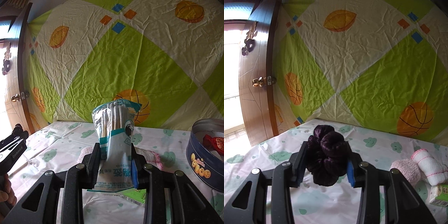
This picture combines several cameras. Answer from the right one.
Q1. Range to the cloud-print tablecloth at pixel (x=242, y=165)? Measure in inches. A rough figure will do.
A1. 6 inches

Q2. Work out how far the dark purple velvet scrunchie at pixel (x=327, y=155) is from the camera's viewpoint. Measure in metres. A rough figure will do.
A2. 0.09 metres

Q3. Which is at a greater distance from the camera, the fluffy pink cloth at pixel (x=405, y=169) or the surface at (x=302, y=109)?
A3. the surface at (x=302, y=109)

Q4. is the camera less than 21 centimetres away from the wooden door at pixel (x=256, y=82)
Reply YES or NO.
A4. NO

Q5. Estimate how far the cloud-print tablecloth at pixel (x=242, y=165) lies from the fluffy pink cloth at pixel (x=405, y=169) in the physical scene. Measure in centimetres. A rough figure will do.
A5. 38 centimetres

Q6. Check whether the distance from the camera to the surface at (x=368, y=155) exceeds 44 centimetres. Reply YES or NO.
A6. NO

